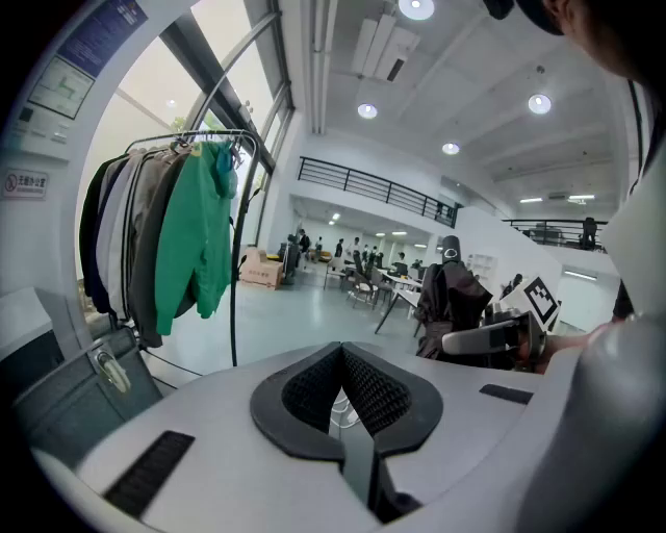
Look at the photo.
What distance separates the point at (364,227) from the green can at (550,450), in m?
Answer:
I'd need a view that shows the green can, and this one doesn't.
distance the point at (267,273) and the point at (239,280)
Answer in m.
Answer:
0.64 metres
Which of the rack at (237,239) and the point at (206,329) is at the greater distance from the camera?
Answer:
the point at (206,329)
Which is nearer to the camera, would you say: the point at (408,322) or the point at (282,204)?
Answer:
the point at (408,322)
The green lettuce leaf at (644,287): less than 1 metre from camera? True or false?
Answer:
I don't see a green lettuce leaf.
